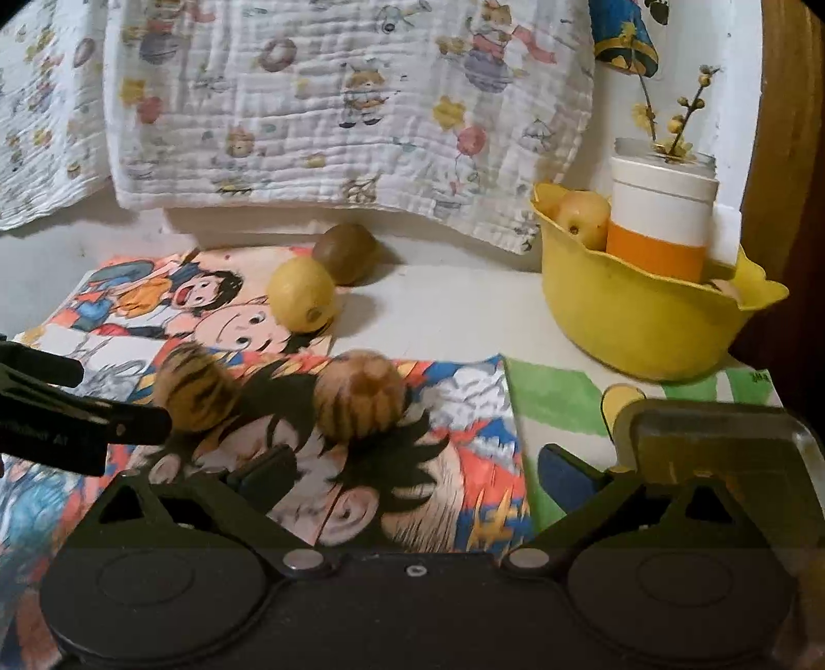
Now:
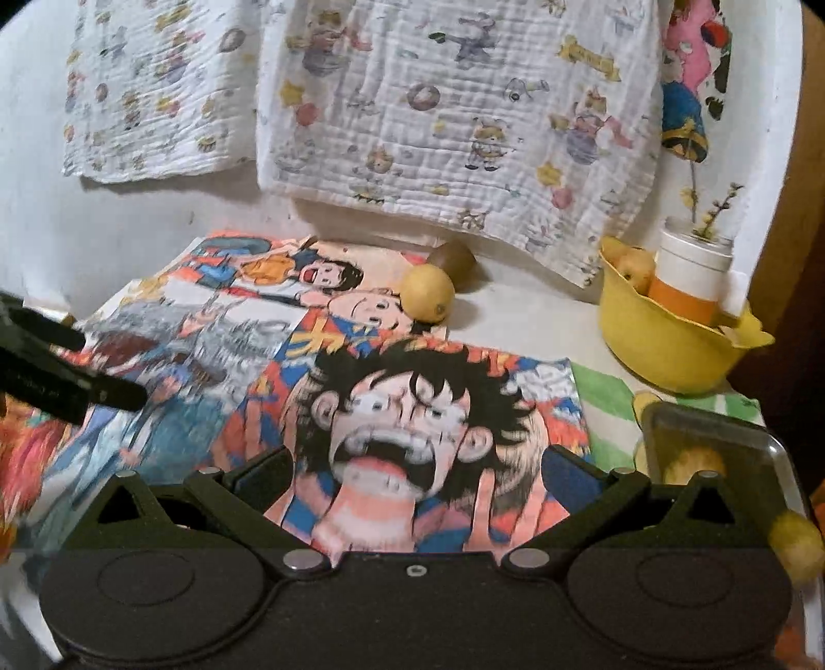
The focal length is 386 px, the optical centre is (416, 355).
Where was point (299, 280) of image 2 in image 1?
[171, 303]
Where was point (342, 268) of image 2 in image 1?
[220, 280]
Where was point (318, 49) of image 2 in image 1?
[156, 34]
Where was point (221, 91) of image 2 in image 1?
[79, 109]
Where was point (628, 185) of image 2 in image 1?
[558, 111]
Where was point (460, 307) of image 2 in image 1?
[354, 305]
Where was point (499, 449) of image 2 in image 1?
[387, 518]
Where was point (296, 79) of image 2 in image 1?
[135, 74]
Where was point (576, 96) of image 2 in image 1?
[469, 10]
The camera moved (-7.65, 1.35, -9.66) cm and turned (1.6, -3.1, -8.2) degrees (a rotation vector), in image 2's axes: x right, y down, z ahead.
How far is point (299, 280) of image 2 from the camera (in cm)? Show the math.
Match in image 1: (171, 303)
Lens distortion: too large to triangulate
Depth by eye ~ 43.3 cm
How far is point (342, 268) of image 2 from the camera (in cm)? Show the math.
Match in image 1: (220, 280)
Lens distortion: too large to triangulate
Depth by eye ~ 46.2 cm
